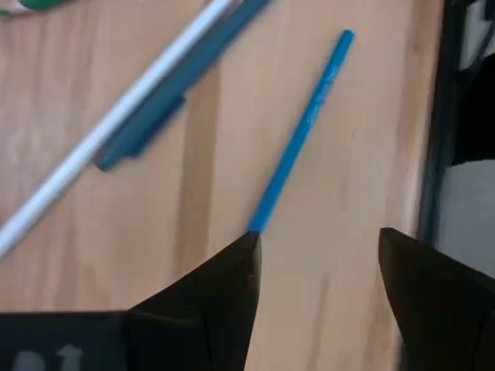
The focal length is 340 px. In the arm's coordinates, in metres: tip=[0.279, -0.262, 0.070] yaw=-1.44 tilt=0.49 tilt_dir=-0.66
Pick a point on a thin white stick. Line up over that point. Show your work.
Thin white stick: pixel (25, 218)
Where the gripper would land: (258, 221)
Gap right in the picture ≈ -0.101 m
Gap up in the picture ≈ 0.005 m
Picture right, in the arm's axes = (cos(yaw), sin(yaw)) = (cos(-1.44), sin(-1.44)) = (0.130, -0.991)
Picture up, in the arm's axes = (-sin(yaw), cos(yaw)) = (0.991, 0.130)
Move = gap right * picture right + gap up * picture up = -0.101 * (0.130, -0.991) + 0.005 * (0.991, 0.130) = (-0.008, 0.101) m
New position = tip + move = (0.279, -0.262) + (-0.008, 0.101) = (0.271, -0.161) m
Distance to move = sqrt((-0.008)^2 + 0.101^2) = 0.101 m
Lined up before the move (within 0.02 m)? 0.101 >= 0.02, so no
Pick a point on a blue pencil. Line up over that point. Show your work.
Blue pencil: pixel (308, 119)
Where the gripper would land: (258, 221)
Gap right in the picture ≈ 0.027 m
Gap up in the picture ≈ 0.053 m
Picture right, in the arm's axes = (cos(yaw), sin(yaw)) = (cos(-1.44), sin(-1.44)) = (0.130, -0.991)
Picture up, in the arm's axes = (-sin(yaw), cos(yaw)) = (0.991, 0.130)
Move = gap right * picture right + gap up * picture up = 0.027 * (0.130, -0.991) + 0.053 * (0.991, 0.130) = (0.056, -0.020) m
New position = tip + move = (0.279, -0.262) + (0.056, -0.020) = (0.335, -0.282) m
Distance to move = sqrt(0.056^2 + (-0.020)^2) = 0.059 m
Lined up before the move (within 0.02 m)? 0.059 >= 0.02, so no
